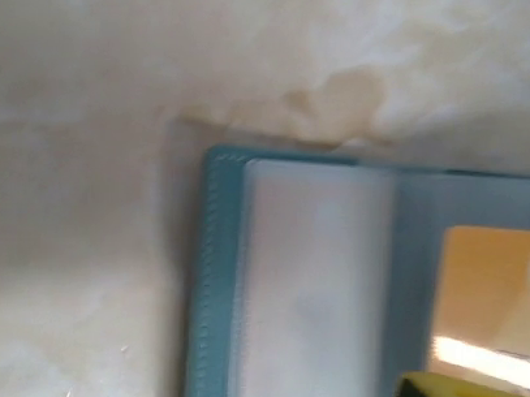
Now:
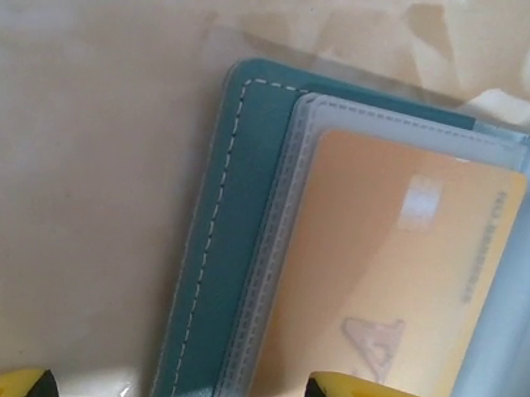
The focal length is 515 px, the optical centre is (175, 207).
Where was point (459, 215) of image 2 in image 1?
[335, 217]
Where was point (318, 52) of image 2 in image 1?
[230, 123]
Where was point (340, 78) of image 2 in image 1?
[246, 138]
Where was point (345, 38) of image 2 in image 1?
[246, 114]
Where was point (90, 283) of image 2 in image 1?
[101, 271]
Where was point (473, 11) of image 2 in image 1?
[328, 92]
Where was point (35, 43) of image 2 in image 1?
[63, 131]
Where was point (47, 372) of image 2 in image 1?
on the gripper
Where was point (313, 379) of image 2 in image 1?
on the gripper
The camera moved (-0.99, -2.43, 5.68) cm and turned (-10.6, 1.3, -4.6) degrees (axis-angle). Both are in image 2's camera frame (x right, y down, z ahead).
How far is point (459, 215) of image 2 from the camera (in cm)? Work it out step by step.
Same point in image 1: (335, 217)
Lens distortion: small
Without the rotation = (335, 217) rotated by (10.6, -1.3, 4.6) degrees = (327, 134)
Disparity in x = 327 - 459 = -132 px
Pixels from centre = 327 - 175 = 152 px
Depth = (focal length * move right - pixels from centre * move ahead) / disparity = (515 * (-0.99) - 152 * 5.68) / (-132) = (-509.85 - 863.36) / (-132) = -1373.21 / (-132) = 10.4 cm
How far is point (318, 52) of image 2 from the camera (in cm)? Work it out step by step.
Same point in image 1: (230, 123)
Lens distortion: small
Without the rotation = (230, 123) rotated by (10.6, -1.3, 4.6) degrees = (231, 26)
Disparity in x = 231 - 318 = -87 px
Pixels from centre = 231 - 175 = 56 px
Depth = (focal length * move right - pixels from centre * move ahead) / disparity = (515 * (-0.99) - 56 * 5.68) / (-87) = (-509.85 - 318.08) / (-87) = -827.93 / (-87) = 9.5 cm
